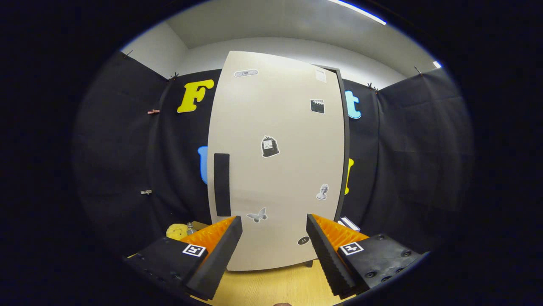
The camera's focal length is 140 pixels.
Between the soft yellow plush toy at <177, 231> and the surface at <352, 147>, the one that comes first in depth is the soft yellow plush toy at <177, 231>.
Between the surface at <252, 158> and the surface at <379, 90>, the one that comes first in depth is the surface at <252, 158>.
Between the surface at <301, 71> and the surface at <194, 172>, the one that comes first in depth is the surface at <301, 71>.
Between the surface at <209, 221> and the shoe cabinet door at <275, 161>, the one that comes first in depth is the shoe cabinet door at <275, 161>.
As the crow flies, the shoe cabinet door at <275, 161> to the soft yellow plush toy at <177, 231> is 0.647 m.
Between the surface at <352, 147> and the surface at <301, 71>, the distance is 0.786 m.
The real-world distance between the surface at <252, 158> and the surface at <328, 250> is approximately 0.247 m.
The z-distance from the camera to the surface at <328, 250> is 0.077 m.
